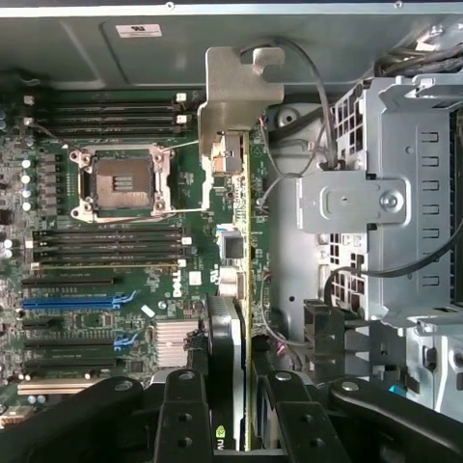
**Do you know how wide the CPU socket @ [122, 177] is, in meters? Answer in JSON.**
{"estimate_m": 0.085}

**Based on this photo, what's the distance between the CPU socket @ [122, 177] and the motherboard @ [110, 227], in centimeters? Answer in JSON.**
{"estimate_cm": 4.9}

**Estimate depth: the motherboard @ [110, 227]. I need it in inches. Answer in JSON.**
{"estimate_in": 14.7}

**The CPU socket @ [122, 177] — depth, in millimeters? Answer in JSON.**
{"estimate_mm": 370}

